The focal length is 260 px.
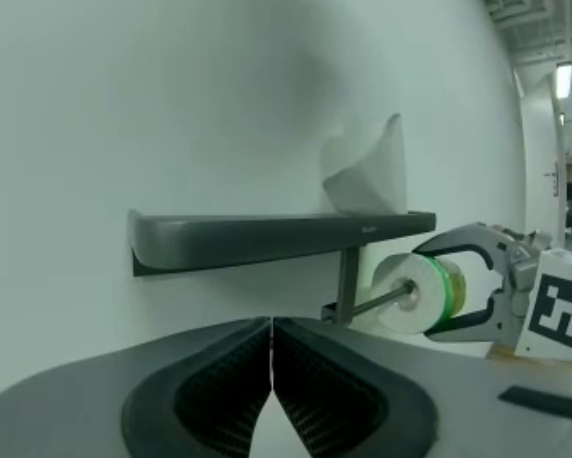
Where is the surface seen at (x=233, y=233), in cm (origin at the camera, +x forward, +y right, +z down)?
(12.1, -2.5, 0.2)

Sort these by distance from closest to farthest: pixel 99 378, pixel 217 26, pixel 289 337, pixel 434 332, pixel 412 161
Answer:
pixel 99 378 → pixel 289 337 → pixel 217 26 → pixel 434 332 → pixel 412 161

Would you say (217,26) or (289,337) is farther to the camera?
(217,26)

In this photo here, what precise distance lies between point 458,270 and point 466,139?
52.2 cm

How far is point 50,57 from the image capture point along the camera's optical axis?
0.389ft

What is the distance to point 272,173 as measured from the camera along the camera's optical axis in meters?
0.25

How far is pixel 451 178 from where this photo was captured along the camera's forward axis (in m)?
0.55

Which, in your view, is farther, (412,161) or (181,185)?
(412,161)

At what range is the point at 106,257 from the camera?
0.17m

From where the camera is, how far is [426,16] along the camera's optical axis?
0.47m

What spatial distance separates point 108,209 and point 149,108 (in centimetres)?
8.4

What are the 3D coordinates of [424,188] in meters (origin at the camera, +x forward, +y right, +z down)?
(0.462, 0.266, -0.072)

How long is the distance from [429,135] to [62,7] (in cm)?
58.6

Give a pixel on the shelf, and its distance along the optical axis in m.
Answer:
(279,234), 0.138 m

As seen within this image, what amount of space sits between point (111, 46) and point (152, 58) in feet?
0.11

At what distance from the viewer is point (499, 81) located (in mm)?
974

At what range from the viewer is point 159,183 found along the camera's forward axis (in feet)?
0.61

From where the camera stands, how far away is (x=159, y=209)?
18.7cm
